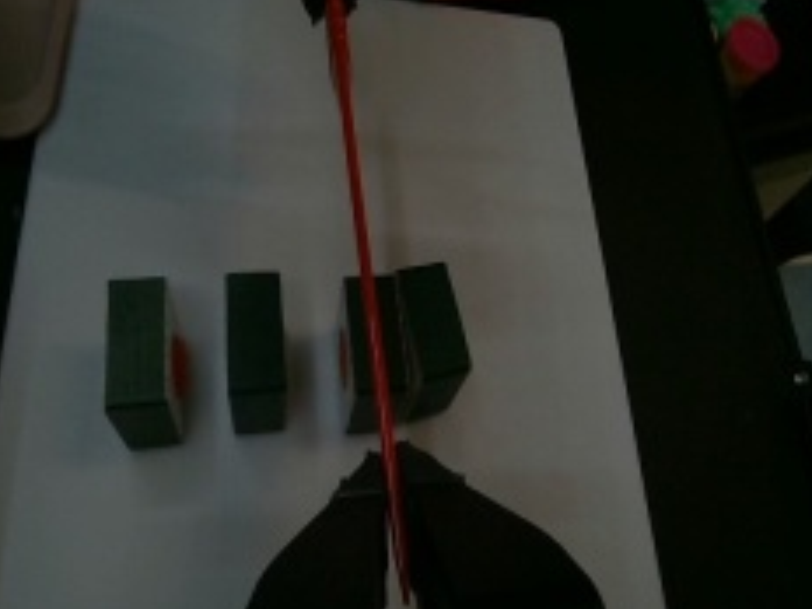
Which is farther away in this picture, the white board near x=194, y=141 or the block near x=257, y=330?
white board
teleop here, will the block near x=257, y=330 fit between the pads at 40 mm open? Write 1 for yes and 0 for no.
1
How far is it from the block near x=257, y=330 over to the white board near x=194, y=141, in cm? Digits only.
10.3
